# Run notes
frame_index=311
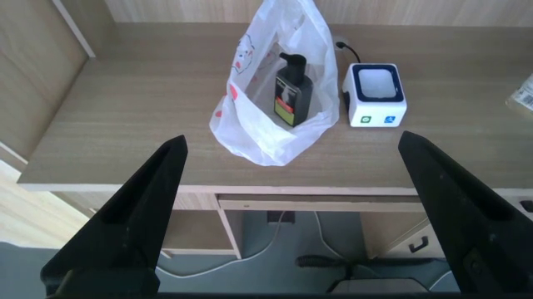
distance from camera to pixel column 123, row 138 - 50.1 centimetres
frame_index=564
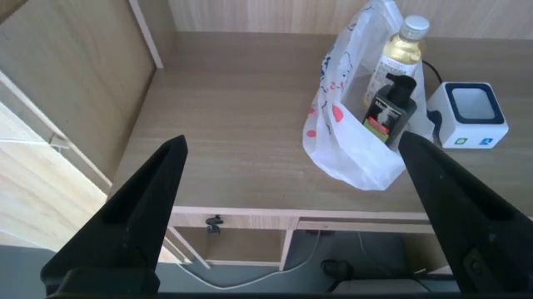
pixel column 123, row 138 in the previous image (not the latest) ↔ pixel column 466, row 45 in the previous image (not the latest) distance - 78.0 centimetres
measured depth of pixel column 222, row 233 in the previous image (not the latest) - 99.5 centimetres
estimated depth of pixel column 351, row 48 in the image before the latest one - 61.0 centimetres
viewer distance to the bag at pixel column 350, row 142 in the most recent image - 40.6 centimetres
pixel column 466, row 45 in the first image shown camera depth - 65.2 centimetres
